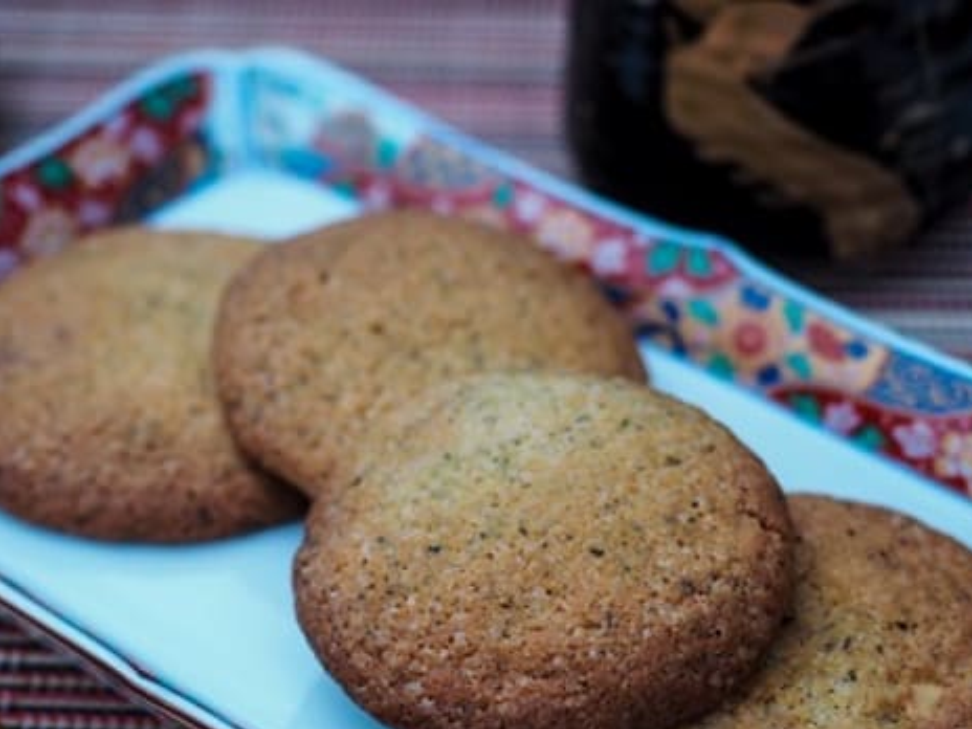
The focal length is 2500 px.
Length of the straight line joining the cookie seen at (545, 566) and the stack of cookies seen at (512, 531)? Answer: Approximately 8 mm.
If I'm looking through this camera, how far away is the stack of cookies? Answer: Approximately 346 mm.
